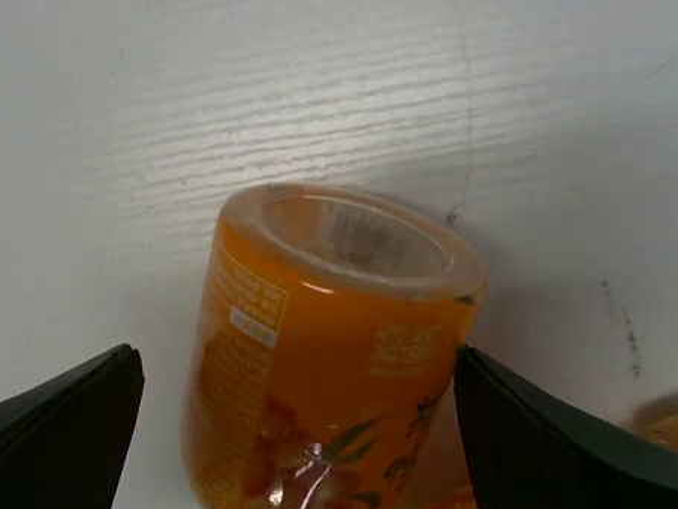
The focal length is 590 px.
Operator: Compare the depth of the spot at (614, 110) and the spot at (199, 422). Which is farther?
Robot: The spot at (614, 110)
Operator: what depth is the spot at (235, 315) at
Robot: 4.8 in
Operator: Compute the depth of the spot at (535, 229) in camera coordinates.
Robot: 7.1 in
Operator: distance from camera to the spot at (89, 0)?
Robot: 7.2 in
